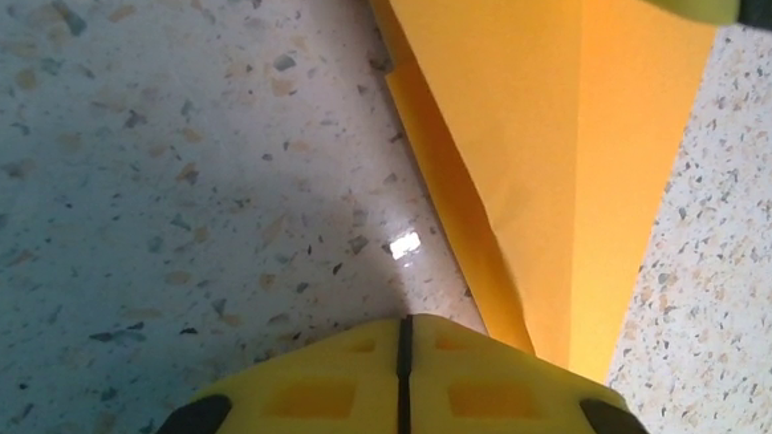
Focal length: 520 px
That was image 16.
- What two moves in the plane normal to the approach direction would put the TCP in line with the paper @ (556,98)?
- The move is 2.7 cm right and 3.9 cm up.
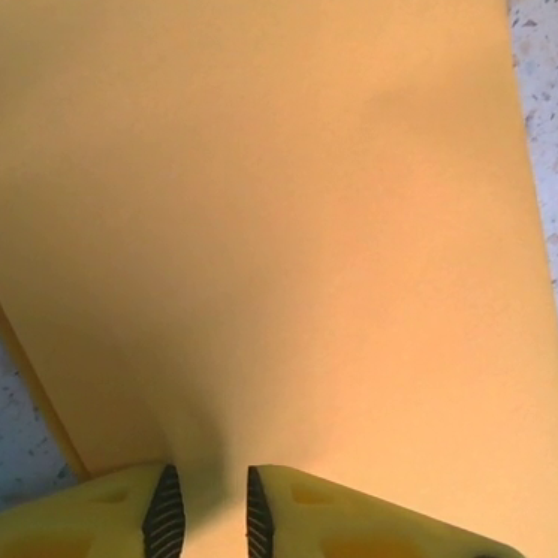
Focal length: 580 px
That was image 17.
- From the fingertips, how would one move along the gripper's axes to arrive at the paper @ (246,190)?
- Should be 0.5 cm right, 4.4 cm up and 1.8 cm forward.
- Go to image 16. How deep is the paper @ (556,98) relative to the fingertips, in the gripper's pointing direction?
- Approx. 2.1 cm.
